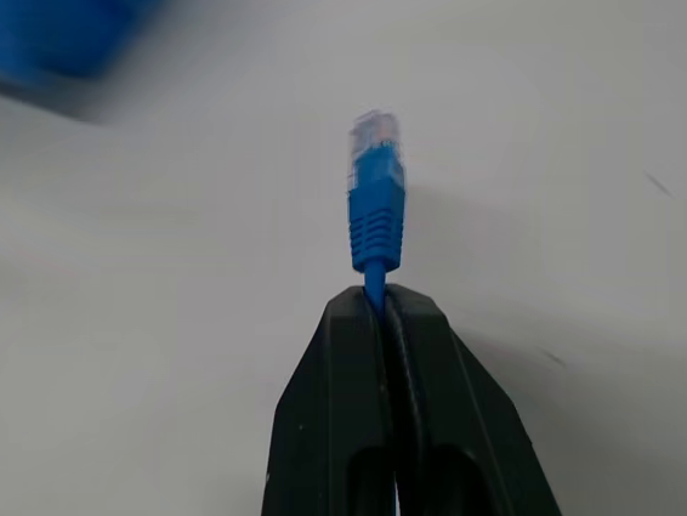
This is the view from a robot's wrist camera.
The surface at (382, 148) is it farther from camera than the surface at (446, 324)? Reply YES or NO. YES
The surface at (368, 181) is it farther from camera than the surface at (484, 435)? Reply YES or NO. YES
The surface at (512, 432) is it farther from camera than the surface at (389, 160)? Reply YES or NO. NO
